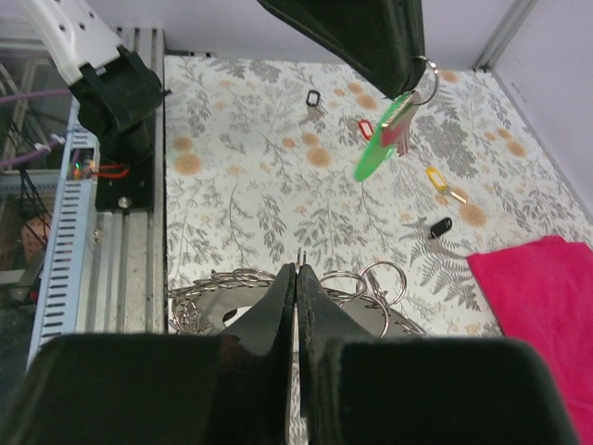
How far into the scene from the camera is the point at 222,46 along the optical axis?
0.72 m

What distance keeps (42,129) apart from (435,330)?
615mm

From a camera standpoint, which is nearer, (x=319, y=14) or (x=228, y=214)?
(x=319, y=14)

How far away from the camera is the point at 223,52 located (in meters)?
0.73

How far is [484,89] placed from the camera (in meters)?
0.78

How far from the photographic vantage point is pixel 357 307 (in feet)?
1.52

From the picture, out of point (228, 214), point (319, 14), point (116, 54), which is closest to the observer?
point (319, 14)

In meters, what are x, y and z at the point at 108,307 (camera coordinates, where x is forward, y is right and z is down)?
(0.405, -0.215, 0.091)

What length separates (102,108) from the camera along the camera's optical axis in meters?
0.39

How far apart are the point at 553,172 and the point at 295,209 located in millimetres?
519

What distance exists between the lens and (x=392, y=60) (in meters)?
0.13

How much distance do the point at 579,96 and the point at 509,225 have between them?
0.31 metres

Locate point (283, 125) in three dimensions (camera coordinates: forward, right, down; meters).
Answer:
(0.604, -0.028, -0.168)

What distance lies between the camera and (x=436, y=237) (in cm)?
54.3

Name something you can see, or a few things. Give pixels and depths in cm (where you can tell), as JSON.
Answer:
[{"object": "green tag", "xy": [377, 152], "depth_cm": 15.9}, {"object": "small black ring", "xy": [312, 96]}]

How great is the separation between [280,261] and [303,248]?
3.8 centimetres

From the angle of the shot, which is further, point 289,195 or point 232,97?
point 232,97

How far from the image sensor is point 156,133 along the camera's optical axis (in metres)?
0.54
